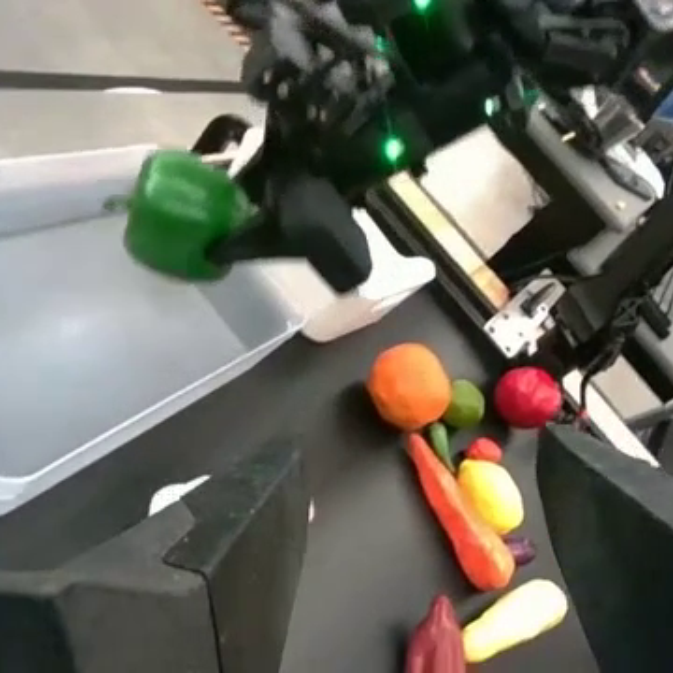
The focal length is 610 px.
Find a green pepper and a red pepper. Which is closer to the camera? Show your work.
Green pepper: at (189, 206), depth ≈ 37.0 cm
Red pepper: at (434, 645), depth ≈ 40.9 cm
Compare the depths: 37.0 < 40.9
Closer: green pepper
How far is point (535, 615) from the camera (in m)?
0.48
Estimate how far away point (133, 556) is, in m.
0.06
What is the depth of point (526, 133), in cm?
99.0
